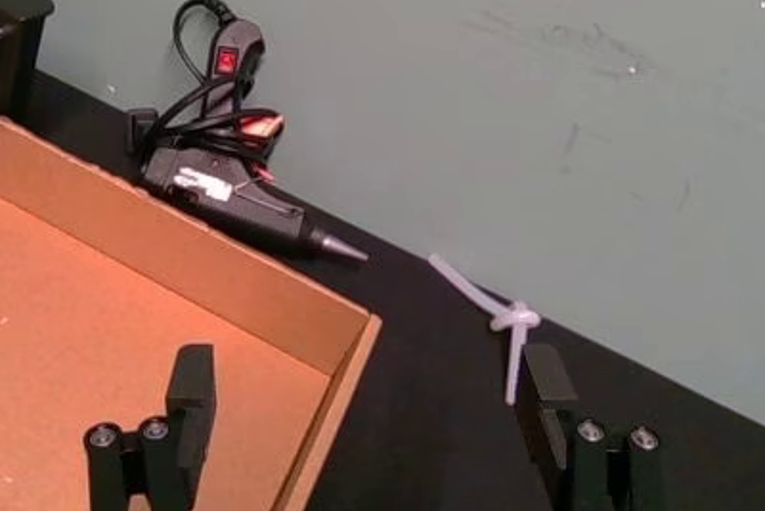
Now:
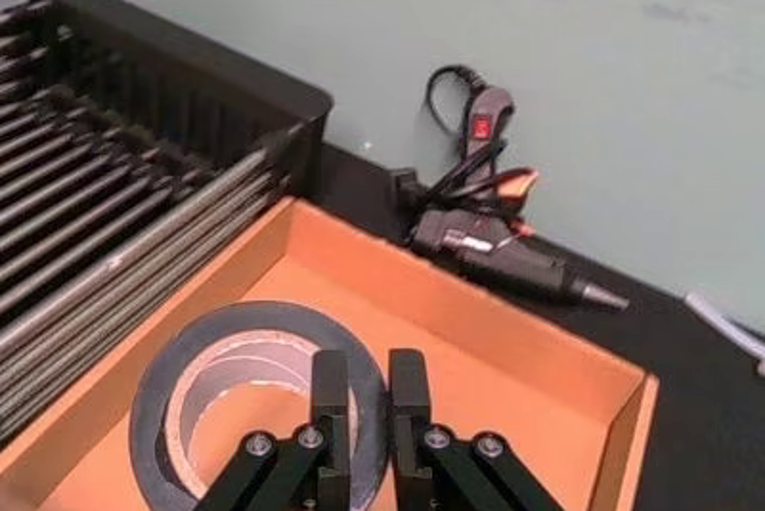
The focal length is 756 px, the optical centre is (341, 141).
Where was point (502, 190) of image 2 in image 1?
[244, 130]
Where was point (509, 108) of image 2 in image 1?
[259, 44]
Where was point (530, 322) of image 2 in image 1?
[254, 259]
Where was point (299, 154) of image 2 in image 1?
[6, 61]
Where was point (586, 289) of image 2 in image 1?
[325, 241]
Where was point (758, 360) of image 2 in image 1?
[491, 316]
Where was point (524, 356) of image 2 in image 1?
[247, 299]
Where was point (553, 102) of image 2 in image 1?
[306, 43]
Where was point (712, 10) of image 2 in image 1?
out of view
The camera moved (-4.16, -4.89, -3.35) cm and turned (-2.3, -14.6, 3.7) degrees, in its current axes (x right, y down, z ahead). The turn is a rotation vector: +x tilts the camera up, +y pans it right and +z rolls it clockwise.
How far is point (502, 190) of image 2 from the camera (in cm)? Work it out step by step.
In image 1: (244, 130)
Lens distortion: small
With the camera's turn undone = (244, 130) rotated by (2.3, 14.6, -3.7) degrees = (436, 100)
Shift in y = 100 - 190 = -90 px
Pixels from centre = 100 - 141 = -41 px
Depth = (focal length * move down - pixels from centre * move ahead) / shift = (756 * (-4.89) - (-41) * (-3.35)) / (-90) = (-3696.84 - 137.35) / (-90) = -3834.19 / (-90) = 42.6 cm
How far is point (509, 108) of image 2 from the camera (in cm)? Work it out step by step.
In image 1: (259, 44)
Lens distortion: small
With the camera's turn undone = (259, 44) rotated by (2.3, 14.6, -3.7) degrees = (446, 12)
Shift in y = 12 - 108 = -96 px
Pixels from centre = 12 - 141 = -129 px
Depth = (focal length * move down - pixels from centre * move ahead) / shift = (756 * (-4.89) - (-129) * (-3.35)) / (-96) = (-3696.84 - 432.15) / (-96) = -4128.99 / (-96) = 43.0 cm
